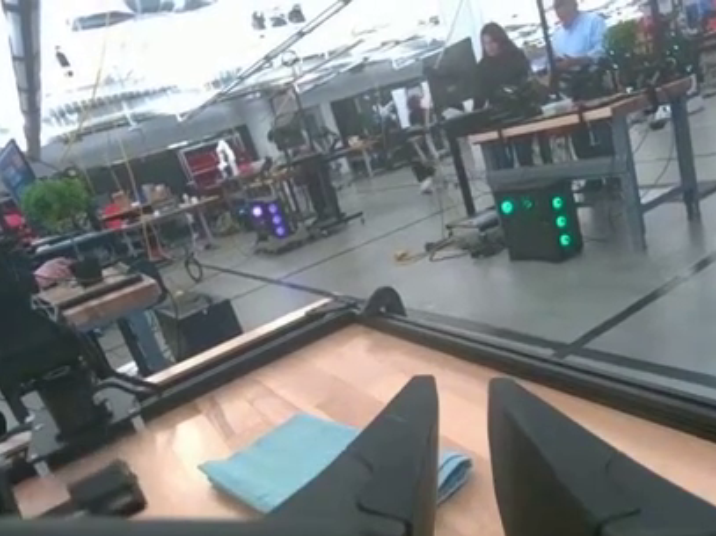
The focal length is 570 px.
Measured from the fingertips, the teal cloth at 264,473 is 40.7 centimeters away.
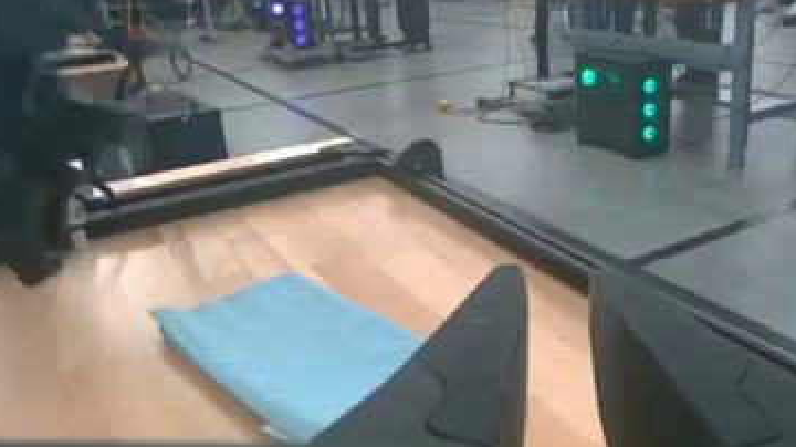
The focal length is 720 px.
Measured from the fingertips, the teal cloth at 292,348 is 37.8 centimeters away.
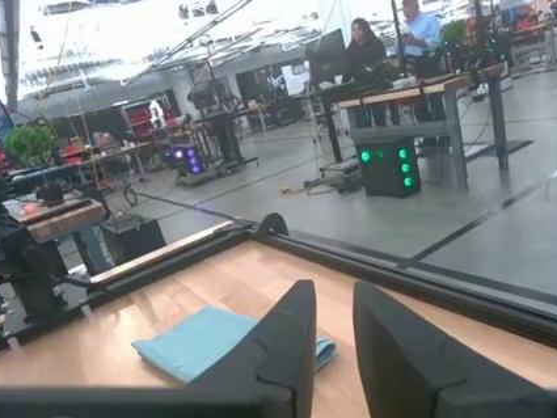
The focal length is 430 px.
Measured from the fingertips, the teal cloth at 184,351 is 40.1 centimeters away.
